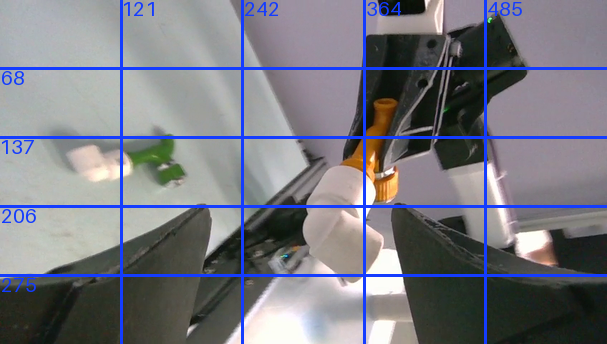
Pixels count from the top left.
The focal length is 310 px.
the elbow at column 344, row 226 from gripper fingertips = 1.3 in
